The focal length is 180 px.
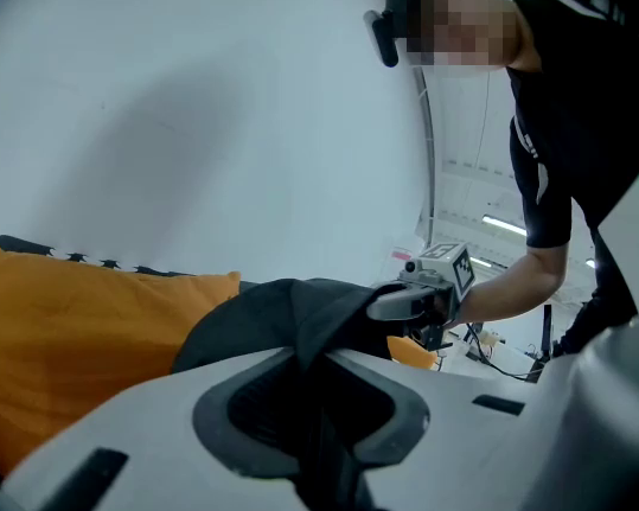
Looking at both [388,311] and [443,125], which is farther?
[443,125]

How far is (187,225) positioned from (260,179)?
8.96 inches

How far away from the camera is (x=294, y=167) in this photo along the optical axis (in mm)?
545

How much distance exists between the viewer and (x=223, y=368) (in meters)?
0.07

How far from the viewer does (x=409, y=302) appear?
0.676ft

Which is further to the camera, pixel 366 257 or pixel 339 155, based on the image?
pixel 366 257

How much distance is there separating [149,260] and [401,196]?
6.093ft

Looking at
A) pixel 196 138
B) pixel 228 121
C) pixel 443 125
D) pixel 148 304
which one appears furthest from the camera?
pixel 443 125

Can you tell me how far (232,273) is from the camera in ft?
1.19

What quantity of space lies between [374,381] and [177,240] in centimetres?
43.3

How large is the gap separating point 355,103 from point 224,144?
0.70 m

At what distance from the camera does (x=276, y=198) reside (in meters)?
0.53

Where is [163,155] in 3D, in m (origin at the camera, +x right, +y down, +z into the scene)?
(-0.300, -0.201, 0.252)

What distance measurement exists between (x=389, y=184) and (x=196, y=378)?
1493 mm

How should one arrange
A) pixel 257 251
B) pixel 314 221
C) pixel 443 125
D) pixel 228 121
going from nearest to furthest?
1. pixel 228 121
2. pixel 257 251
3. pixel 314 221
4. pixel 443 125

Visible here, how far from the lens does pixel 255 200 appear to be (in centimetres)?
46.8

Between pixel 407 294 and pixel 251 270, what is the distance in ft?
1.47

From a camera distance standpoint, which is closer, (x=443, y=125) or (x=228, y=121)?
(x=228, y=121)

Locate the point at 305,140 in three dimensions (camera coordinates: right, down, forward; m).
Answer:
(-0.042, -0.387, 0.545)

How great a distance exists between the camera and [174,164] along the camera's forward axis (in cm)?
27.6

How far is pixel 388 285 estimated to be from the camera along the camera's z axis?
271 millimetres

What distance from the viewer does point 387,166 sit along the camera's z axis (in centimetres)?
116.4

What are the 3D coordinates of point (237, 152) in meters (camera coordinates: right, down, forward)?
(-0.196, -0.256, 0.381)
